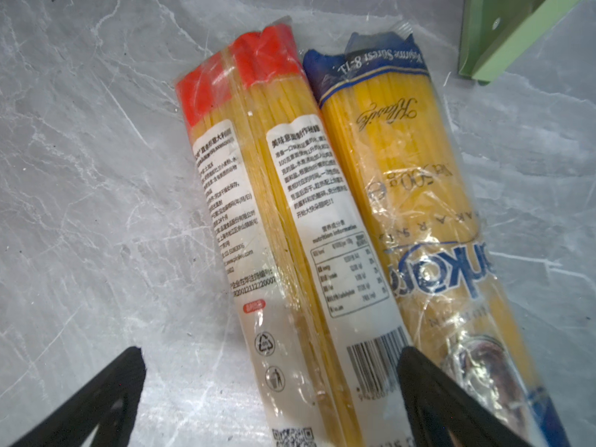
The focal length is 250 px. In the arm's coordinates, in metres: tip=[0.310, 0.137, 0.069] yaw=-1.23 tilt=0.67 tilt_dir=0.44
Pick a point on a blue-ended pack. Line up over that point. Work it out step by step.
Blue-ended pack: at (408, 174)
Where the gripper would land: (274, 340)
Error right in the picture ~ 0.069 m
Error up in the picture ~ 0.074 m
Picture right, in the arm's axes = (cos(yaw), sin(yaw)) = (cos(-1.23), sin(-1.23)) = (0.334, -0.942)
Picture up, in the arm's axes = (-sin(yaw), cos(yaw)) = (0.942, 0.334)
Move = error right * picture right + error up * picture up = 0.069 * (0.334, -0.942) + 0.074 * (0.942, 0.334) = (0.093, -0.040) m
Target = tip + move = (0.310, 0.137) + (0.093, -0.040) = (0.403, 0.097) m
Length of the move = sqrt(0.093**2 + (-0.040)**2) = 0.101 m
Lined up before the move (within 0.02 m)? 0.101 >= 0.02, so no
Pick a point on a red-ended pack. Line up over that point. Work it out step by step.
Red-ended pack: at (265, 216)
Where the gripper would land: (274, 340)
Error right in the picture ~ -0.005 m
Error up in the picture ~ 0.056 m
Picture right, in the arm's axes = (cos(yaw), sin(yaw)) = (cos(-1.23), sin(-1.23)) = (0.334, -0.942)
Picture up, in the arm's axes = (-sin(yaw), cos(yaw)) = (0.942, 0.334)
Move = error right * picture right + error up * picture up = -0.005 * (0.334, -0.942) + 0.056 * (0.942, 0.334) = (0.051, 0.023) m
Target = tip + move = (0.310, 0.137) + (0.051, 0.023) = (0.361, 0.160) m
Length of the move = sqrt(0.051**2 + 0.023**2) = 0.056 m
Lined up before the move (within 0.02 m)? 0.056 >= 0.02, so no
